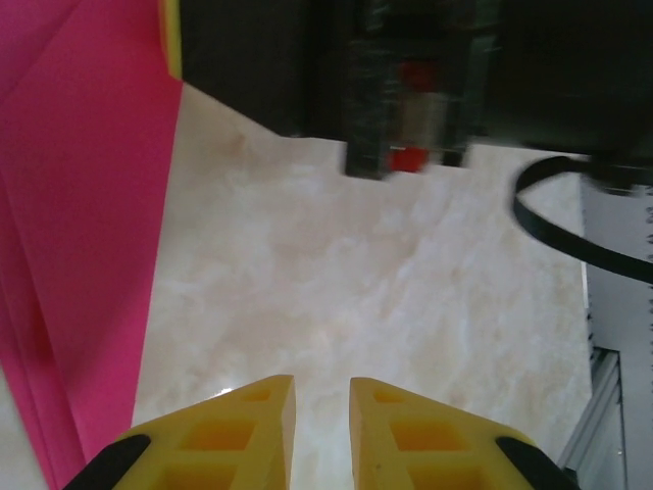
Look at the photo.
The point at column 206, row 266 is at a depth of 0.142 m.
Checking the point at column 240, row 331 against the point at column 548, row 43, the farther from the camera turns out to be the point at column 240, row 331.
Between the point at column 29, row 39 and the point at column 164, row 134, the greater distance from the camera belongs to the point at column 164, row 134.
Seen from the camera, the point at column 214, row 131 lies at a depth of 0.142 m.
